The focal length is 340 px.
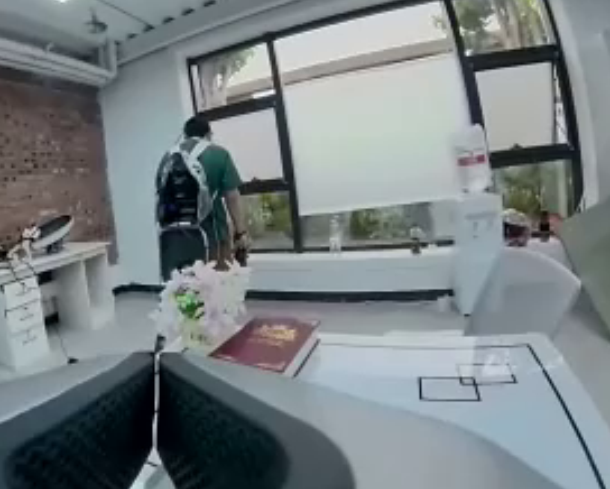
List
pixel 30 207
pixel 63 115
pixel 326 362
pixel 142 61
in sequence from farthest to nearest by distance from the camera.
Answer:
pixel 142 61, pixel 63 115, pixel 30 207, pixel 326 362

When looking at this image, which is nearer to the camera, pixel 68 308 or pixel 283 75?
pixel 68 308

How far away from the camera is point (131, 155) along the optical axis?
3.40 m

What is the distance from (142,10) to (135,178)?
6.106 ft

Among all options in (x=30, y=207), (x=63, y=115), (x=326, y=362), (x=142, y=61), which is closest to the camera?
(x=326, y=362)

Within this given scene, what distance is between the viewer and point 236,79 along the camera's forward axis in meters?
3.27

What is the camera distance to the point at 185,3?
2.61 m

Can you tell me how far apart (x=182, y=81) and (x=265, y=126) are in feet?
3.41

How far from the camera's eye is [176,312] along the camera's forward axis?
663mm

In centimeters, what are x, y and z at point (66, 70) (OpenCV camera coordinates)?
(-225.7, -174.8, 247.3)

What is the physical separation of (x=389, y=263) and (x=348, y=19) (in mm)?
2259

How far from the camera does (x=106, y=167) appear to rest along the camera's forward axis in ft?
11.31

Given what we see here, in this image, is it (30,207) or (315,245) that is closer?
(30,207)

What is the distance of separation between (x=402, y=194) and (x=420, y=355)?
2.71 meters

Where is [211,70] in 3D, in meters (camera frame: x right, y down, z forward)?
(-0.904, -1.890, 3.288)

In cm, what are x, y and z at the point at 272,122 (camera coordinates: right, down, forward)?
(-27.6, -121.5, 329.6)

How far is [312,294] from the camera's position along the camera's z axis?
3294 millimetres

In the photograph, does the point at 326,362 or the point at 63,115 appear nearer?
the point at 326,362

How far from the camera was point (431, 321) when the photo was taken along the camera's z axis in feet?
9.06

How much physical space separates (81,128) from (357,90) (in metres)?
2.97

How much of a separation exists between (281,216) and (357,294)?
40.96 inches

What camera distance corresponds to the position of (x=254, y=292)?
11.177ft

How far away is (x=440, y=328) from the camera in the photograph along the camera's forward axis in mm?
2644
